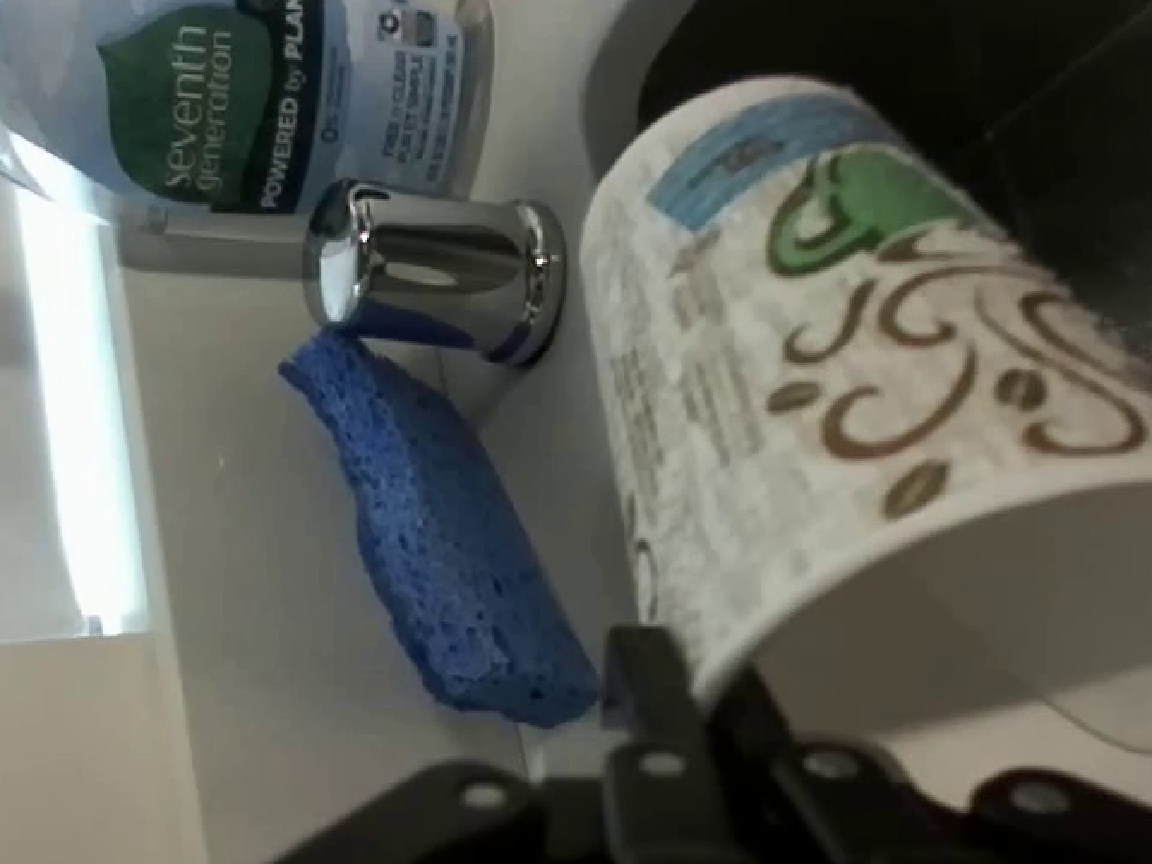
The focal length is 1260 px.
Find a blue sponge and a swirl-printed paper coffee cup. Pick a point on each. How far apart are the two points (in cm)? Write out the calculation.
Blue sponge: at (489, 640), depth ≈ 29.8 cm
Swirl-printed paper coffee cup: at (1053, 623), depth ≈ 18.2 cm
Offset across the image ≈ 7.8 cm
Depth offset = 29.8 - 18.2 = 11.6 cm
Total distance = sqrt(offset across the image^2 + depth offset^2) = sqrt(7.8^2 + 11.6^2) = 14.0 cm
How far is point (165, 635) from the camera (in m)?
0.355
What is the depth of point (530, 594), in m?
0.335
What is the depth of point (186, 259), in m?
0.383
